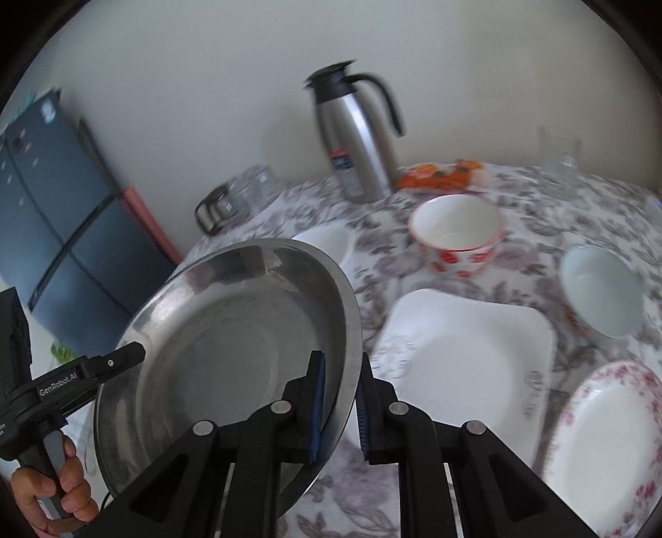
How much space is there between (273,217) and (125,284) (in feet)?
3.85

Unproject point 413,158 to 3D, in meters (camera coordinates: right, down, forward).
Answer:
(0.185, -0.316, 0.525)

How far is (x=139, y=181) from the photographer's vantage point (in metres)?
1.00

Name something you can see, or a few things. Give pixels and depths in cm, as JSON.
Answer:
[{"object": "red-patterned bowl", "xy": [457, 238], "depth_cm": 31.9}, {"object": "steel pan", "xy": [232, 344], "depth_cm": 18.0}]

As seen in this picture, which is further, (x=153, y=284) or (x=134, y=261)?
(x=153, y=284)

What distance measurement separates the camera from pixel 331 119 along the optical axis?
371 millimetres

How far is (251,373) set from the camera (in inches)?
6.30

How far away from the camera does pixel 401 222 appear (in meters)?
0.39

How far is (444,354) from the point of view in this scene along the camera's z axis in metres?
0.23

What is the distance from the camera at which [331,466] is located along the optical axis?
7.77 inches

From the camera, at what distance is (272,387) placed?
5.85 inches

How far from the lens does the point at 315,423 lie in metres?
0.07

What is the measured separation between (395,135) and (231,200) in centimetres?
45.1

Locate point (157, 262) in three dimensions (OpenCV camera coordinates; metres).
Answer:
(-1.103, -0.180, 1.285)

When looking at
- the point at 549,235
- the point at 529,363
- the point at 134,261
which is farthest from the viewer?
the point at 134,261

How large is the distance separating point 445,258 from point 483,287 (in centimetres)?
6.4

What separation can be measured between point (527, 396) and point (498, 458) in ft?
0.54

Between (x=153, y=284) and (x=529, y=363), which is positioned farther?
(x=153, y=284)
